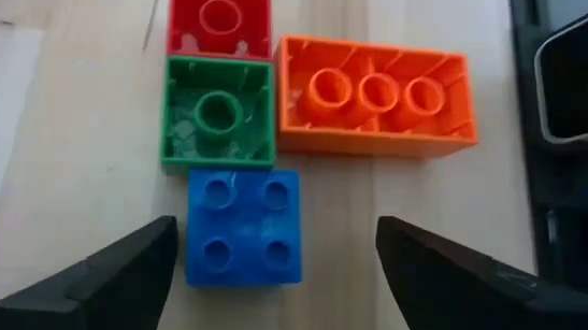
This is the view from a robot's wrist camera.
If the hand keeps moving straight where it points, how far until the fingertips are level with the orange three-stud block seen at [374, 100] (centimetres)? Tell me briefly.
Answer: I'd say 1.8 centimeters.
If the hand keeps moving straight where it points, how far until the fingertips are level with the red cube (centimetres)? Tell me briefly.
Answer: I'd say 2.2 centimeters.
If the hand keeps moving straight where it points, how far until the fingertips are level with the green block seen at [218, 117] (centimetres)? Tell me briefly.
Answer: I'd say 0.6 centimeters.
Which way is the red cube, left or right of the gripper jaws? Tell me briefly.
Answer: Should be left.
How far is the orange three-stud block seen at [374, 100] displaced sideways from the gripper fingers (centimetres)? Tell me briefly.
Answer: 3.2 centimeters to the right, roughly.
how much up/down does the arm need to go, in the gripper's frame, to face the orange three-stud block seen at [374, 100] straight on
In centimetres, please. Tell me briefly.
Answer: Move 3.8 centimeters up.
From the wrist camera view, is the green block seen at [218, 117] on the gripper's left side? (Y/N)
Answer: Y
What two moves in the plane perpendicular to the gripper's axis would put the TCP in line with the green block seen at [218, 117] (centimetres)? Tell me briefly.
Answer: Shift 1.9 centimeters to the left and 3.4 centimeters up.
